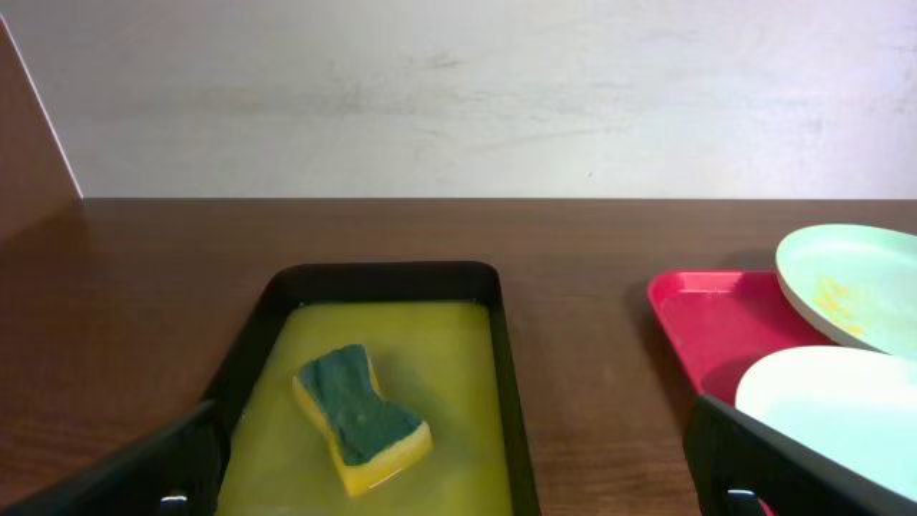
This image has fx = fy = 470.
If the next step is grabbing the sponge, which way, right or left in the camera image, should the gripper head?
Left

From the camera's view, which side of the gripper, right or left, is opposite the side the sponge is on?
Right

